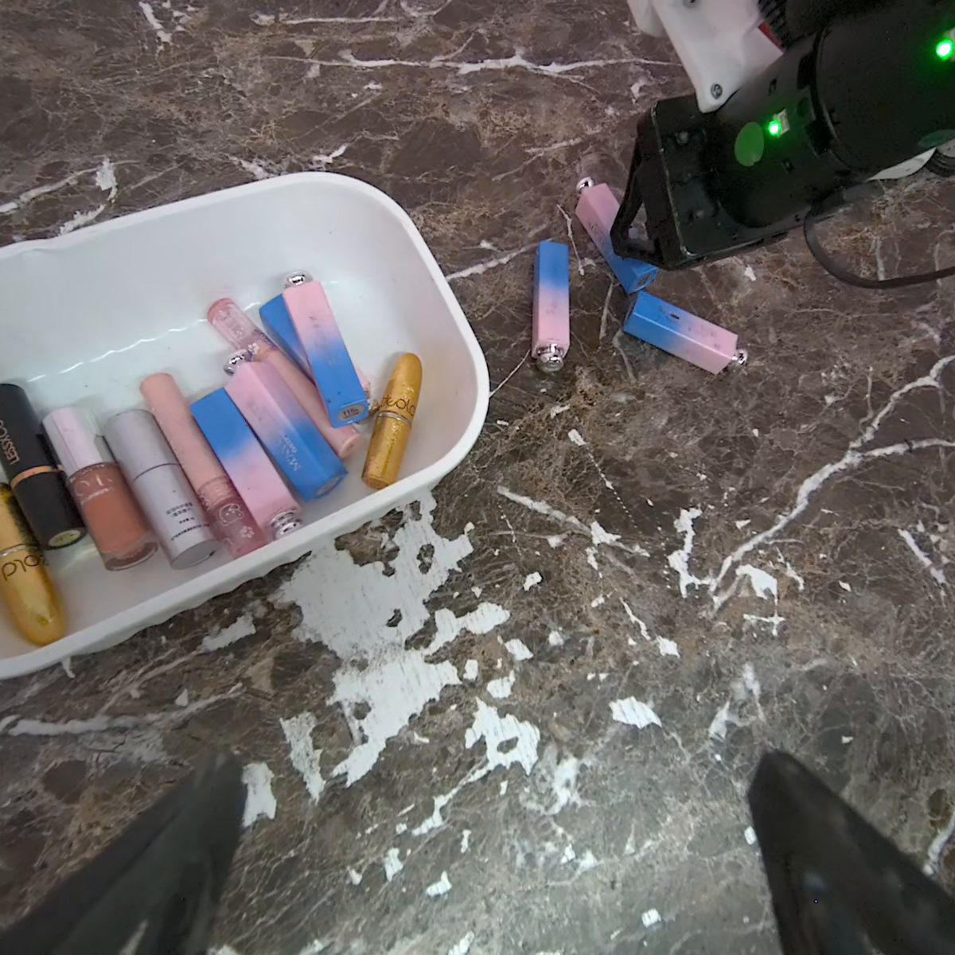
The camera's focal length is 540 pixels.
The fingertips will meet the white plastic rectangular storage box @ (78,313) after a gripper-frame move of 208 millimeters left, 35 millimeters up and 206 millimeters forward.
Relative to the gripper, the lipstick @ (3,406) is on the left.
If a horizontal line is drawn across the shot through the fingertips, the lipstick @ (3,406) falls above it.
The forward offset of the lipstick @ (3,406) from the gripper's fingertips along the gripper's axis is 176 millimeters.
